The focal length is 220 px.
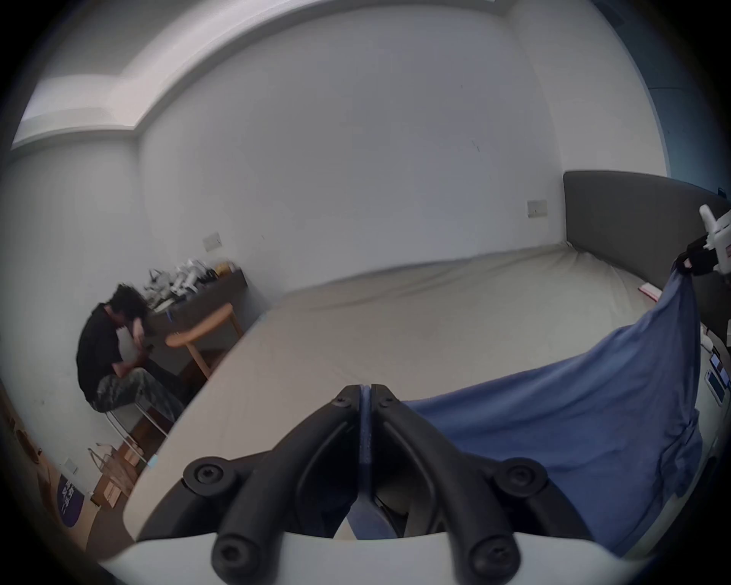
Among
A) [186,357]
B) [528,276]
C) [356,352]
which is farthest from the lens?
[186,357]

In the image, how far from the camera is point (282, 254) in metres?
1.276

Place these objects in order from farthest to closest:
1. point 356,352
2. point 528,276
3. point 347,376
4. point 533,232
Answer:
1. point 533,232
2. point 528,276
3. point 356,352
4. point 347,376

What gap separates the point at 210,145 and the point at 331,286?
1.302 meters

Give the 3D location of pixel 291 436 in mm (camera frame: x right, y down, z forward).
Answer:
(-27, 51, 64)

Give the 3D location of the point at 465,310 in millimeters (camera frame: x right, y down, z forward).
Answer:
(354, 63, 720)

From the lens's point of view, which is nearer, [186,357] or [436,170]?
[436,170]

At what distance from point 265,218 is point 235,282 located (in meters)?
0.463

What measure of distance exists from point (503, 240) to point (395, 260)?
2.288ft

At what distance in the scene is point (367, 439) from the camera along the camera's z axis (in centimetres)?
8.6

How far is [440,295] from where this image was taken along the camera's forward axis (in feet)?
2.838

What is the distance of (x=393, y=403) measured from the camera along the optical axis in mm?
87

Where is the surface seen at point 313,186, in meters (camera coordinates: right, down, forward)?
(-0.292, -0.603, 1.103)

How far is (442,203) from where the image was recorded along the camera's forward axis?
43.08 inches

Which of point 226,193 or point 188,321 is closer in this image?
point 188,321

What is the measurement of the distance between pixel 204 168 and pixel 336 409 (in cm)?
171.4

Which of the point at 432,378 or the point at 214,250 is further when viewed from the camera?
the point at 214,250

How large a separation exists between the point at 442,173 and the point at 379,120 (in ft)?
1.498

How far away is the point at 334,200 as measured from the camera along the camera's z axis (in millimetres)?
1131

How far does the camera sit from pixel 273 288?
1.374 meters

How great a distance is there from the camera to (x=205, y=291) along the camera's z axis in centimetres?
100.1

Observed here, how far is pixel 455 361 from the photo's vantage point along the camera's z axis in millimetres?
522

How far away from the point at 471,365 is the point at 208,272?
55.73 inches
